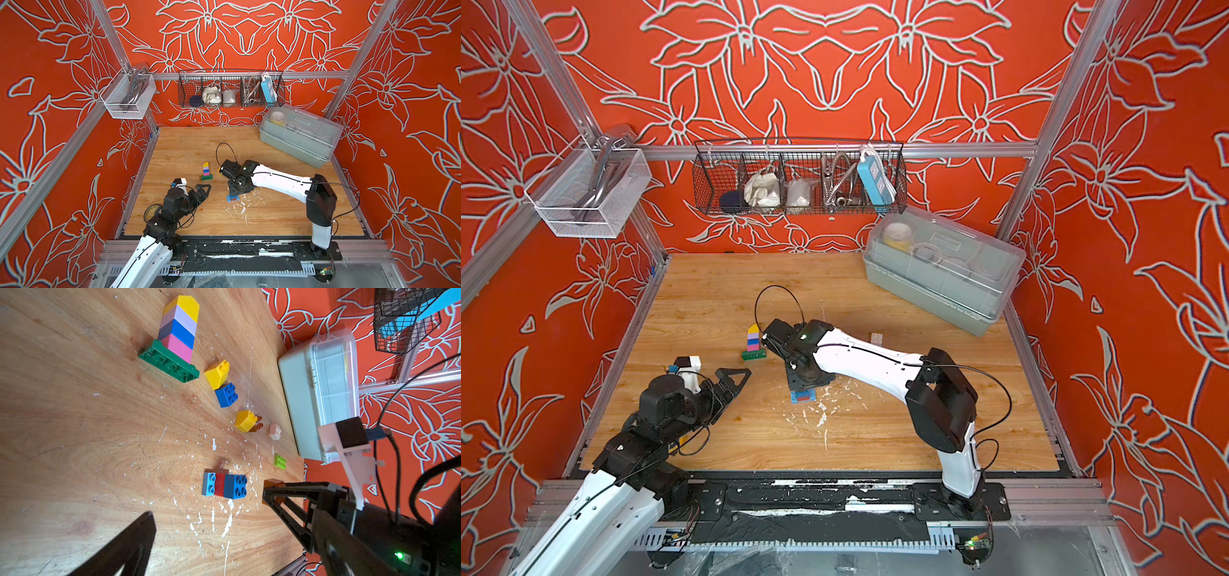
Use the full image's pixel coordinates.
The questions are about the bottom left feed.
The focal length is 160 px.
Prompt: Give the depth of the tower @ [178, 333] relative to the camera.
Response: 19.3 centimeters

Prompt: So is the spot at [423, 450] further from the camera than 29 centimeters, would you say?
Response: yes

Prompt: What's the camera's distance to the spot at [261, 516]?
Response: 39.2 centimeters

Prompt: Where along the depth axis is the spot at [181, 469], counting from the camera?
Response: 21.8 centimeters

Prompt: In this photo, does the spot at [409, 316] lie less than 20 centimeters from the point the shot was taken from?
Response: no

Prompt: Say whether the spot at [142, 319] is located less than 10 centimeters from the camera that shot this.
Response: no

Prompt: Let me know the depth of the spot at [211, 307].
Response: 29.1 centimeters

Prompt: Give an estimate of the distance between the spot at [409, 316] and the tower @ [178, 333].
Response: 47.6 centimeters

